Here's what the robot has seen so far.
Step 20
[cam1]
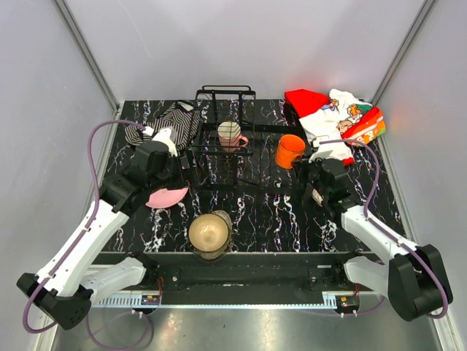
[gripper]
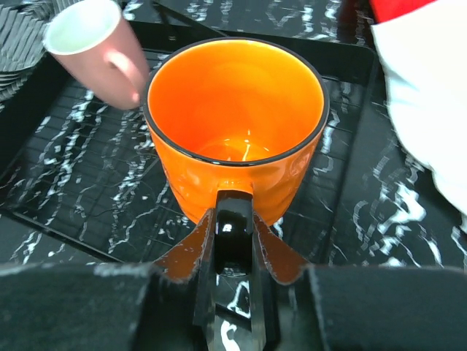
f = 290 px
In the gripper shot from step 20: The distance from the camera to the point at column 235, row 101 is 18cm.
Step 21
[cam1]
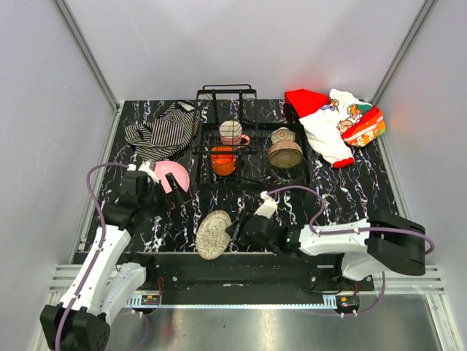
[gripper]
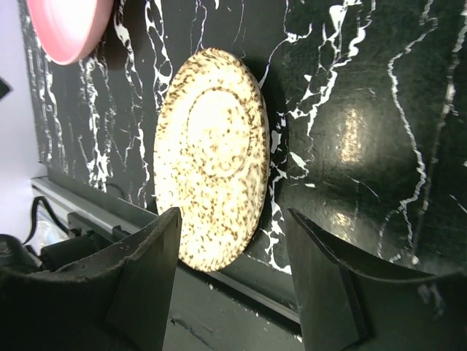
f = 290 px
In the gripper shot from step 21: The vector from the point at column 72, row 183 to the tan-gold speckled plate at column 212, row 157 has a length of 35cm.
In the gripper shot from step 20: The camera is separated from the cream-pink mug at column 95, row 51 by 27cm.
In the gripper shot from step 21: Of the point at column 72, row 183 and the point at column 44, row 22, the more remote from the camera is the point at column 72, row 183.
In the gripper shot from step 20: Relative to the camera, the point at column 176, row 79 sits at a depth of 15cm.
